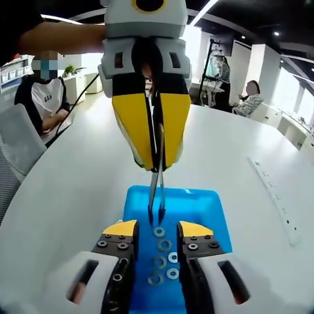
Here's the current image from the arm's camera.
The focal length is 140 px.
[request] Of the tweezers seen at x=157, y=171 and the washers seen at x=165, y=246, which sits deeper in the scene?
[reply] The washers
[request] Report the point-to-point distance between the tweezers seen at x=157, y=171 and the surface at x=237, y=121. A rough figure will do.
[reply] Approx. 72 cm
[request] What's the camera's distance to the surface at x=237, y=121? A rough figure will do.
[reply] Approx. 62 cm
